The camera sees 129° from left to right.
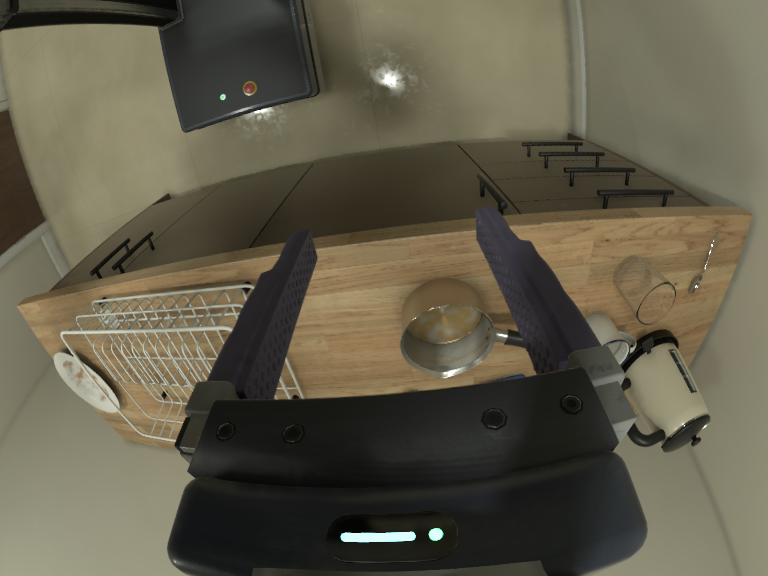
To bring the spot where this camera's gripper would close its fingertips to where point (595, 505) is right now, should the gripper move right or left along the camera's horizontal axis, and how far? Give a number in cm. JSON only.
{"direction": "right", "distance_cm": 2.7}

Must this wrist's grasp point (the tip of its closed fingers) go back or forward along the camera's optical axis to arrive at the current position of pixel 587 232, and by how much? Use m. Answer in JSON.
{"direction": "forward", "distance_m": 0.275}

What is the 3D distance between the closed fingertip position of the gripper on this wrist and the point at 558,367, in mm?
108

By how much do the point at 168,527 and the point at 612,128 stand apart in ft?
6.051

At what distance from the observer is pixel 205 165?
1.258 meters

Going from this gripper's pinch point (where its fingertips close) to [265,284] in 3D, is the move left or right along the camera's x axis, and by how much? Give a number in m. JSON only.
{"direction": "left", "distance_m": 0.050}

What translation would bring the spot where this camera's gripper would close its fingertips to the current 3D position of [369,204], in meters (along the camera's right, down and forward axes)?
(-0.035, -0.146, 0.525)

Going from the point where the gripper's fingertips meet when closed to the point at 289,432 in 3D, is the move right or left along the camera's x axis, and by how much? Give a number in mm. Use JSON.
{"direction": "left", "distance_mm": 23}

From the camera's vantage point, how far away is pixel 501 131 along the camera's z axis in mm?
1180

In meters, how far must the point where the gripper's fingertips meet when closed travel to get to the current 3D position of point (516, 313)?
0.078

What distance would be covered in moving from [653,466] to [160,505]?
1.382m

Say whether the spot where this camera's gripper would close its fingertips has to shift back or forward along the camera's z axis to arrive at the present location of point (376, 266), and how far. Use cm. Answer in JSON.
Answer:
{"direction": "forward", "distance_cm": 31.5}

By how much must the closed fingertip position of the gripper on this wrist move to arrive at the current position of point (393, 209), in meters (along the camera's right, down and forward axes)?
(0.013, -0.125, 0.483)

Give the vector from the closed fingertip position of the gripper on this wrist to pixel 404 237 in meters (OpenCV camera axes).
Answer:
(0.023, -0.041, 0.290)

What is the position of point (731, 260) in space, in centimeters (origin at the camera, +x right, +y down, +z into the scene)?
(73.5, -5.8, 45.2)

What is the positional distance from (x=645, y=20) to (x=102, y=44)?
203.8cm

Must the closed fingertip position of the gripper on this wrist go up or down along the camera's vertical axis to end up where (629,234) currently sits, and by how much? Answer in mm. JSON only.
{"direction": "up", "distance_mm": 58}

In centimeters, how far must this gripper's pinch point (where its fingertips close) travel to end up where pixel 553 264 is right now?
39.8

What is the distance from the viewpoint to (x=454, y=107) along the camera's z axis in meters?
1.137

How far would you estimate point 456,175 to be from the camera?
78.2 cm
